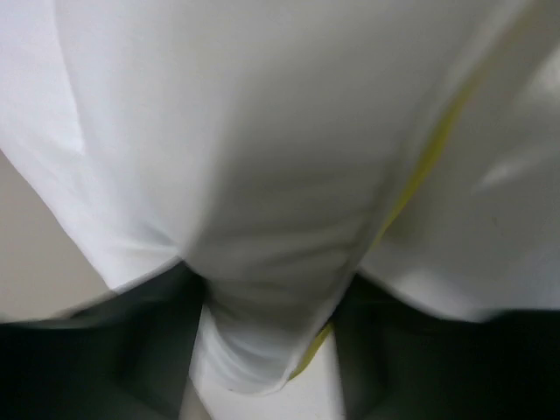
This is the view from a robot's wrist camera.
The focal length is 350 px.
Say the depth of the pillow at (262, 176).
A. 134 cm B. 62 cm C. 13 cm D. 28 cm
C
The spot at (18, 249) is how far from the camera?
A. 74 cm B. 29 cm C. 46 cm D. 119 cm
C
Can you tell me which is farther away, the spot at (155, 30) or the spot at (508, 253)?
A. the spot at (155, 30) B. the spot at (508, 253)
A
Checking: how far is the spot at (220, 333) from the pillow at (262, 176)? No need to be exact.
6 cm
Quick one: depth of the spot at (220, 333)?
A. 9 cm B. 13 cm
B
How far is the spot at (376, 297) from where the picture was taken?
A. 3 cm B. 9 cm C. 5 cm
B
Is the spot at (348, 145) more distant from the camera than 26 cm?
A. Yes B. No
B
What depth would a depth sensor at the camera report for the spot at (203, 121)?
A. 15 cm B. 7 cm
A
